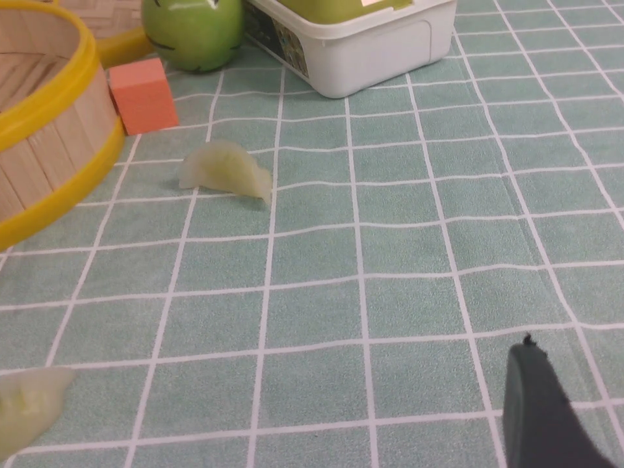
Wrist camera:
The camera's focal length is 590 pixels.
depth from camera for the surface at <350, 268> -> 0.30 metres
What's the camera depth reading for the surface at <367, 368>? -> 0.26 metres
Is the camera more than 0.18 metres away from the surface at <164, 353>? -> yes
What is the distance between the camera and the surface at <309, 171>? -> 0.37 metres
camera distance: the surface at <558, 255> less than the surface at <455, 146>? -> yes
